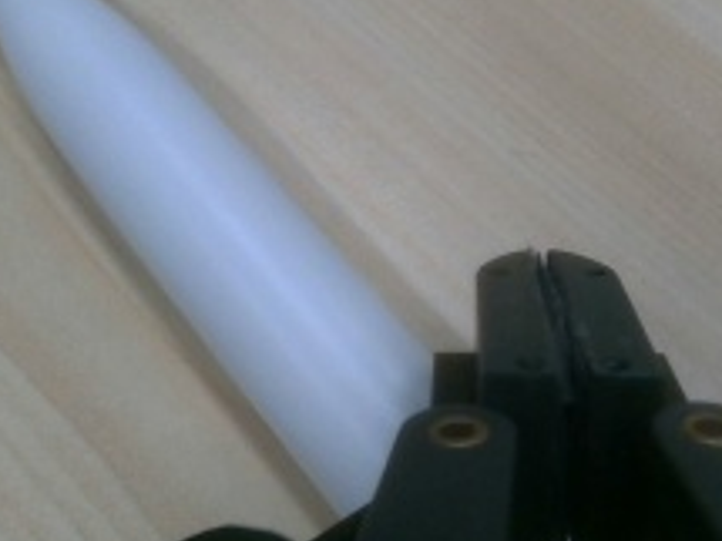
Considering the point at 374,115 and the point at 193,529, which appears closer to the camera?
the point at 193,529

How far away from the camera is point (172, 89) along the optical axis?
0.429 ft

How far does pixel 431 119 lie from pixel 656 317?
0.060 metres

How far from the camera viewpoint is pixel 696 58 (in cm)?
14.8

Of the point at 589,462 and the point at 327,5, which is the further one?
the point at 327,5

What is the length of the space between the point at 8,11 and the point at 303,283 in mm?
95

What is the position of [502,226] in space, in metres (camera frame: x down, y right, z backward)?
(-0.008, 0.028, -0.139)

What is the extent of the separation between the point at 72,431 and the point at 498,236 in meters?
0.083

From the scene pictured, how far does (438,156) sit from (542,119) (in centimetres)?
2.3

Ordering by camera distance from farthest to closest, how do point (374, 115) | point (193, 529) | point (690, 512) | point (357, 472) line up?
1. point (374, 115)
2. point (193, 529)
3. point (357, 472)
4. point (690, 512)

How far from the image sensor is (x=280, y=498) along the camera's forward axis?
0.127 meters

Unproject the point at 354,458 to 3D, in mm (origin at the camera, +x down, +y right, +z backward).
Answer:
(24, -1, -94)

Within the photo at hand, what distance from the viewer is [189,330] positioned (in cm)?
13.8

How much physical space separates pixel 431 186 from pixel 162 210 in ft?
0.172

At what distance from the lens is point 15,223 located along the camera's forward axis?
0.148 meters

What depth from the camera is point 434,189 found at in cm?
14.3

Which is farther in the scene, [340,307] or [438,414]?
[340,307]

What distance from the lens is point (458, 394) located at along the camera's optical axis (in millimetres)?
85

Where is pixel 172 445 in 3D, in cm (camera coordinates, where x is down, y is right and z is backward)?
(3.0, -3.2, -13.2)

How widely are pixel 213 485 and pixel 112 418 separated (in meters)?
0.022

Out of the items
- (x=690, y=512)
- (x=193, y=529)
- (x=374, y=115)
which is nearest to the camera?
(x=690, y=512)

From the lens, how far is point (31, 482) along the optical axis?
132 mm

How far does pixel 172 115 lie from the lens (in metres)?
0.124
